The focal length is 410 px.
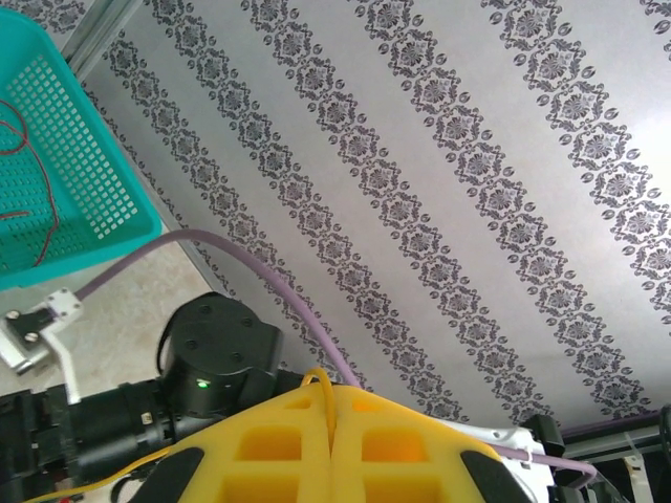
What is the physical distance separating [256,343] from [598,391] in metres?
0.64

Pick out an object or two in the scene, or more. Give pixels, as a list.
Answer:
- limp yellowish cable (326, 387)

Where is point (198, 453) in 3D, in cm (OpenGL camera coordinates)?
(-2.0, -3.1, -6.3)

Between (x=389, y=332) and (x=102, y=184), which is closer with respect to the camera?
(x=102, y=184)

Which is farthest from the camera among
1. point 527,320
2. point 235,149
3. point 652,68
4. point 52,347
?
point 235,149

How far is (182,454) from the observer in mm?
63

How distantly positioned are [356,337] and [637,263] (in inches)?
17.59

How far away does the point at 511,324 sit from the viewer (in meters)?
0.66

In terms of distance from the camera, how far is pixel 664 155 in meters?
0.51

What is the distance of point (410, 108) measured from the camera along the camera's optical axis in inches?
23.20

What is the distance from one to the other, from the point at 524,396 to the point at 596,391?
106 millimetres

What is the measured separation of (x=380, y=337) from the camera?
74.3cm

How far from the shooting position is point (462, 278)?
655 mm

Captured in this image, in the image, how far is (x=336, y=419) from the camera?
7.4 cm

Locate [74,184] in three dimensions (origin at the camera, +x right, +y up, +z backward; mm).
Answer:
(-357, 99, -575)

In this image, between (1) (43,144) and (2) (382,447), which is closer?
(2) (382,447)

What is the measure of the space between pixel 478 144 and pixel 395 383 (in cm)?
44.5

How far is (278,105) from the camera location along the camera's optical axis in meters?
0.65
